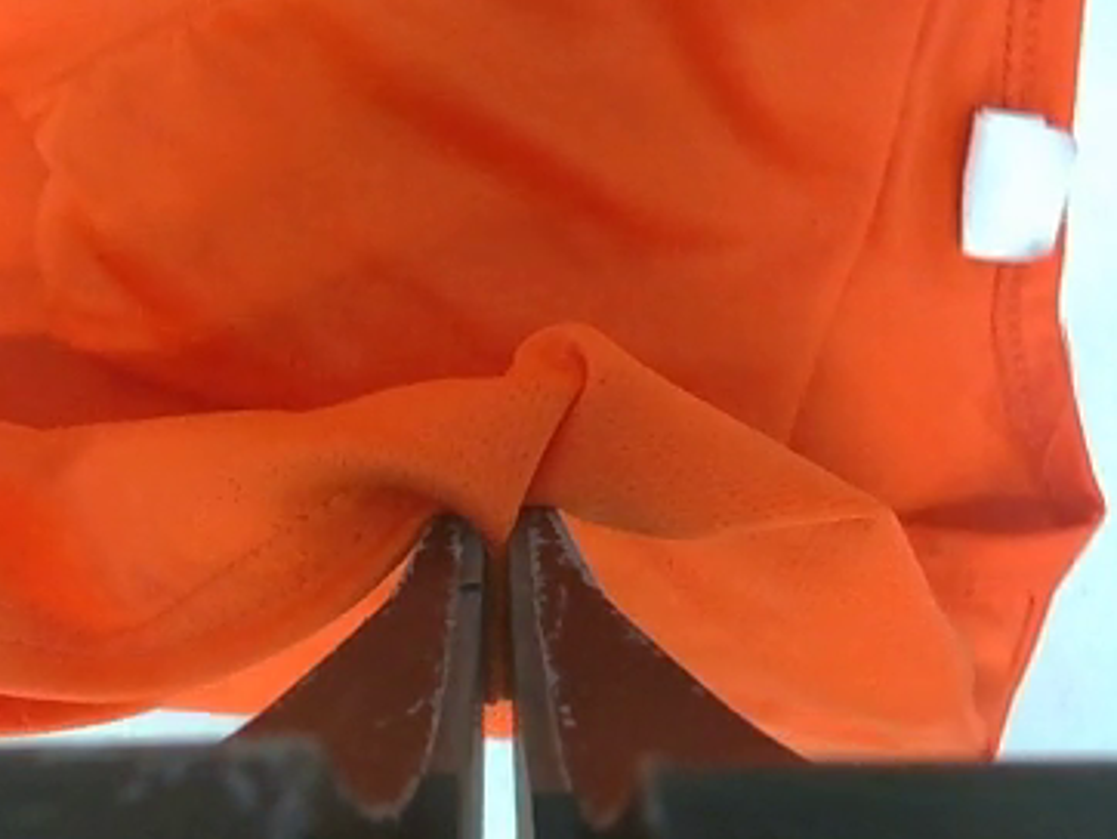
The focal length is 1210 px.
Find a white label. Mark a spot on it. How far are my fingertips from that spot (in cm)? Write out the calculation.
Where the fingertips would meet: pixel (498, 526), depth ≈ 14.9 cm
White label: pixel (1016, 183), depth ≈ 22.5 cm
Forward = object depth − fingertip depth = 22.5 − 14.9 = 7.6 cm
Right of the fingertips ≈ 9.6 cm
Down from the fingertips ≈ -5.5 cm
Total distance = √(forward² + right² + down²) = √(7.6² + 9.6² + (-5.5)²) = 13.4 cm
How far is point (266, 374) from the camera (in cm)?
24.2
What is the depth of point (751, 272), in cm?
23.0
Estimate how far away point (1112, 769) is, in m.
0.034
